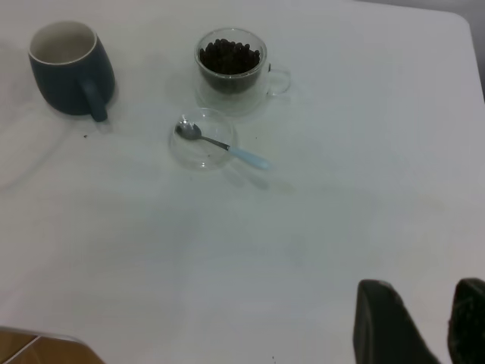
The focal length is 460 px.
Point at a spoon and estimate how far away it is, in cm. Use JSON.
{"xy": [186, 129], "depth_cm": 57.9}
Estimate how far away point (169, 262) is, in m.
0.491
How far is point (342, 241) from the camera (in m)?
0.508
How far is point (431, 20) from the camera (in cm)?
70.2
